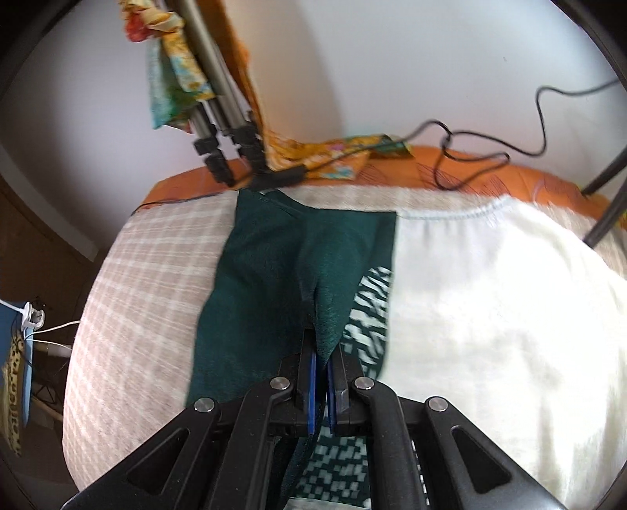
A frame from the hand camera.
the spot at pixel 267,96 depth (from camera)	0.223 meters.
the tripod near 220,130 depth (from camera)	0.210 meters.
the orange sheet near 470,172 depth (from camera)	0.210 meters.
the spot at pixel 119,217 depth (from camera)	0.598 meters.
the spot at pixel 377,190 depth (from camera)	0.216 meters.
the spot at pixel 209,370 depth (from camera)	0.156 meters.
